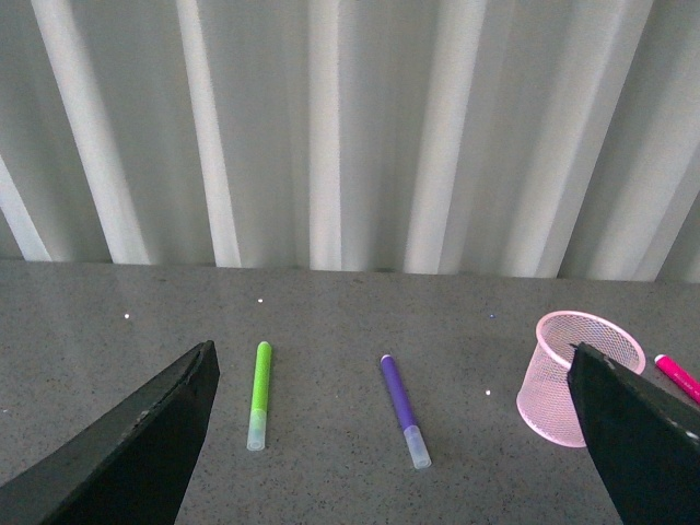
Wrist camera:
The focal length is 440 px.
Q1. Left of the end effector or right of it, where's the purple pen? Use a full sentence.
A1. To center on the purple pen, the arm must translate right.

Q2. Determine the vertical component, in the gripper camera image, of the purple pen's offset from the gripper's pointing line. Give it in millimeters. A rough figure will do. Use a full sentence.
A2. In the end effector frame, the vertical misalignment between the approach axis and the purple pen is 266 mm down.

